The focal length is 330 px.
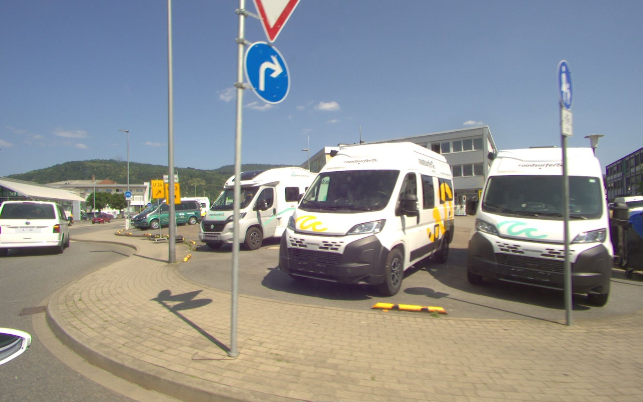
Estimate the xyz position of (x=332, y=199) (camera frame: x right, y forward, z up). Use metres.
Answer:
(0.22, 7.08, 0.16)

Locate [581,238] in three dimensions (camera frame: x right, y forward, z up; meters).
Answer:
(3.85, 4.88, -0.44)

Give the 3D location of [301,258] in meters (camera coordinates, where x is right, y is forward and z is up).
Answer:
(-0.31, 5.12, -0.77)

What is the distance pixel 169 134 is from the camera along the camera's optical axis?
8631 millimetres

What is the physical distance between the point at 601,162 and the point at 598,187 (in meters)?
0.45

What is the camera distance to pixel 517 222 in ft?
17.7

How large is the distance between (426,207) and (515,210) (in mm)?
1511

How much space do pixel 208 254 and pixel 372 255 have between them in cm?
687

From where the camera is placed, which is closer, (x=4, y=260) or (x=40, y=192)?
(x=4, y=260)

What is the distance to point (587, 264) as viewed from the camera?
4.66 metres

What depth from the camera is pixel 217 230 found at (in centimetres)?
1042

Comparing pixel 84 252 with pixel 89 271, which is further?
pixel 84 252

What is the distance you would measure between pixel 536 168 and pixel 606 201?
1.24 m

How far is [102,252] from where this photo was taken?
506 inches

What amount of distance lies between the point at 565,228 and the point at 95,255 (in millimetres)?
13576

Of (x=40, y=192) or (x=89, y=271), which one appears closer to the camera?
(x=89, y=271)

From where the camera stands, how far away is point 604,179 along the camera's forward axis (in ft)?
18.4

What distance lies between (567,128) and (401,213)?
239 centimetres

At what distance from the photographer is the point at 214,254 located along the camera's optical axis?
9887 mm

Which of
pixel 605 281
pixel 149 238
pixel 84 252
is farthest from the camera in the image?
pixel 149 238

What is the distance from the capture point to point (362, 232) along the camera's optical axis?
16.5 ft

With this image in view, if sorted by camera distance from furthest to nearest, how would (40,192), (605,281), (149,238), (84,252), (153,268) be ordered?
1. (40,192)
2. (149,238)
3. (84,252)
4. (153,268)
5. (605,281)

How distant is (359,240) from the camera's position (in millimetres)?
4836
